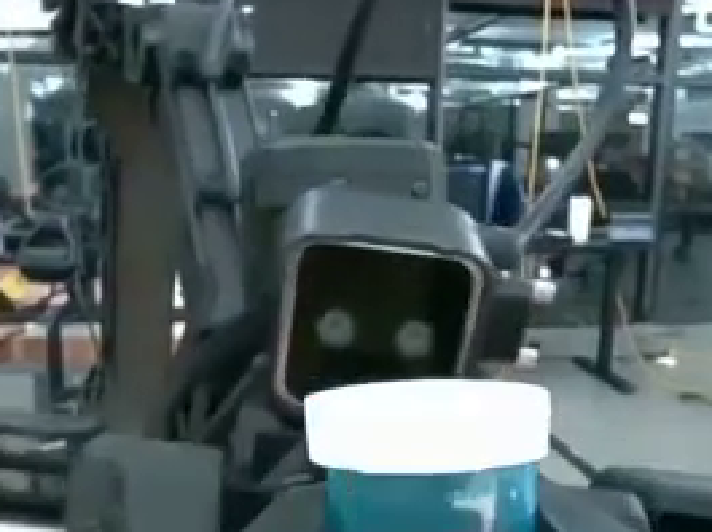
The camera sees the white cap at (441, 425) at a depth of 0.090 meters.
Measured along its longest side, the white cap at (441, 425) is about 0.026 meters.
